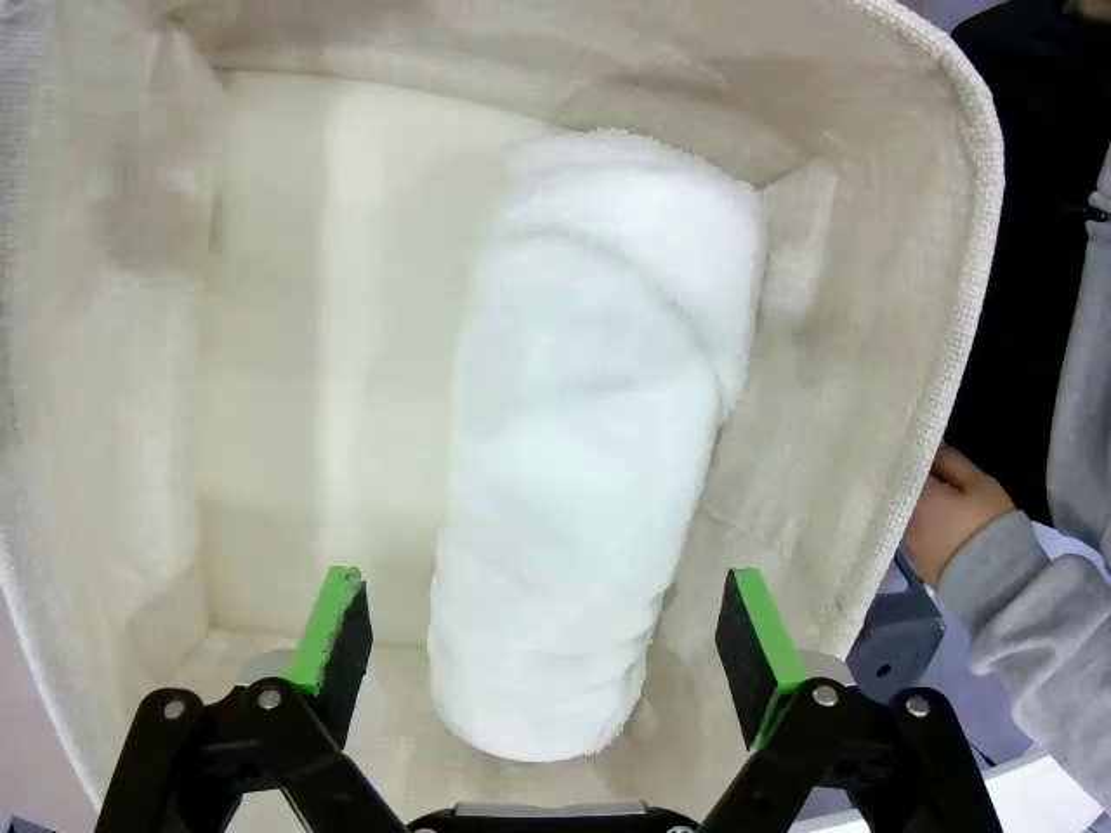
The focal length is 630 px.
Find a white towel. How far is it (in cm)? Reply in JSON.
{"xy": [603, 360], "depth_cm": 15.7}
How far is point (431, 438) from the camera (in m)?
0.240
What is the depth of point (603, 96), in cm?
17.9
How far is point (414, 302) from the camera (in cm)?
21.9
